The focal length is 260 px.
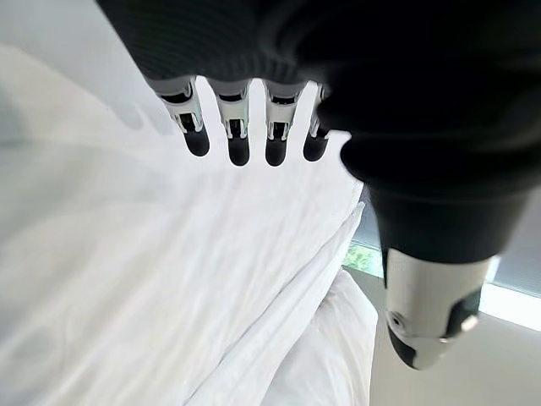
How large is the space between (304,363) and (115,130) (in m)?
0.714

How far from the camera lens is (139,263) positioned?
223mm

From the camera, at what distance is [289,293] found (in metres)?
0.630

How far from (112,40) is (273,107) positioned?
4.28 inches

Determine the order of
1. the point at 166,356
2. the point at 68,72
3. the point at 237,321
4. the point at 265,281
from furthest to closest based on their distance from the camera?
1. the point at 265,281
2. the point at 237,321
3. the point at 166,356
4. the point at 68,72

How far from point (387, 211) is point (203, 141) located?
0.117 m

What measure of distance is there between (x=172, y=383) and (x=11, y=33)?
0.348m

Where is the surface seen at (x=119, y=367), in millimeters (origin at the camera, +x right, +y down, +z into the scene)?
(-141, 134, 238)

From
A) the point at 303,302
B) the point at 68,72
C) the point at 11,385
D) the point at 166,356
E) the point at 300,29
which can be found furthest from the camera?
the point at 303,302

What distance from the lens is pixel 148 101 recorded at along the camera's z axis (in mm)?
188

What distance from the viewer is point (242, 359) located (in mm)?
469

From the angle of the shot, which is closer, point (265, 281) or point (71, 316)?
point (71, 316)

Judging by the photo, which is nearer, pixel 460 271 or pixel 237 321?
pixel 460 271

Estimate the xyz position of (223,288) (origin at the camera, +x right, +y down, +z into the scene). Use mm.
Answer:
(-71, 94, 355)

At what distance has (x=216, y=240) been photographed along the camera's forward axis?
12.13 inches

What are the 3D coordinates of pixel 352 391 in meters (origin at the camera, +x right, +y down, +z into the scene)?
(0.213, 0.482, 0.739)

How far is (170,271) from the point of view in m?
0.258

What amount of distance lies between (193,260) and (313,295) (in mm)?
527

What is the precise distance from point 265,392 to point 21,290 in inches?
21.73

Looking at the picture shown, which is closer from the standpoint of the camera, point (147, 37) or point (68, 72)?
point (147, 37)

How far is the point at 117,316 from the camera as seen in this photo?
8.68 inches

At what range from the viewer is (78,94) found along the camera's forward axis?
0.151 m

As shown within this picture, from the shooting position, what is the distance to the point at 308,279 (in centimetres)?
70.5
